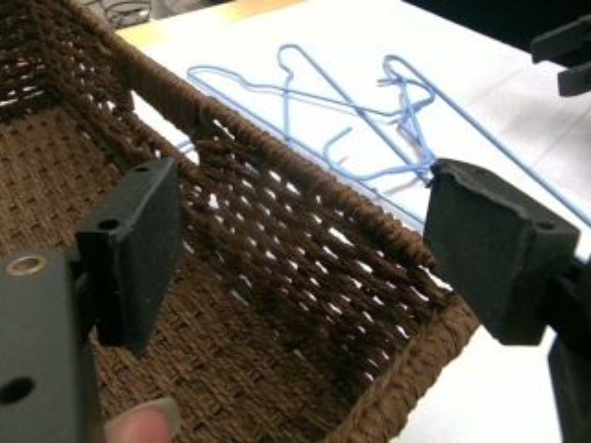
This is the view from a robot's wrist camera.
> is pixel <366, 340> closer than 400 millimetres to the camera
yes
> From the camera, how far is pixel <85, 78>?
282 millimetres
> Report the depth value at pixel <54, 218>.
267 millimetres
